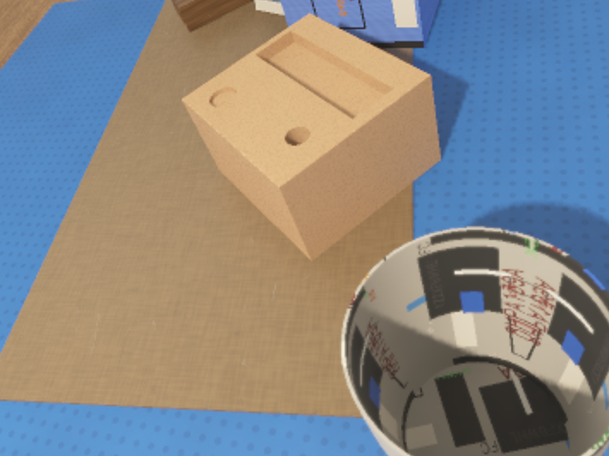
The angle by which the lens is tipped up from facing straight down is 40 degrees.
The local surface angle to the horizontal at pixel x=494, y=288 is 86 degrees.
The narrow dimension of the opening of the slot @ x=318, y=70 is 3.0 cm.
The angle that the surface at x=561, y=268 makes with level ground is 89 degrees.
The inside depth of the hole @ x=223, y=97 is 0.3 cm.
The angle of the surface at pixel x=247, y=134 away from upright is 90 degrees.
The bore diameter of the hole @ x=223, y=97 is 1.8 cm.
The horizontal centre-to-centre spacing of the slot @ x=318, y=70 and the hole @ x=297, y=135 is 5.6 cm.
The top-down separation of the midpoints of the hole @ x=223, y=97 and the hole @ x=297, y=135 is 6.8 cm.
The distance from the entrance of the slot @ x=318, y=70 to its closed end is 0.9 cm.
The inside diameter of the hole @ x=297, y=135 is 1.4 cm.
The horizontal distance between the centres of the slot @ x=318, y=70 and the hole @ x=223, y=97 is 6.1 cm.
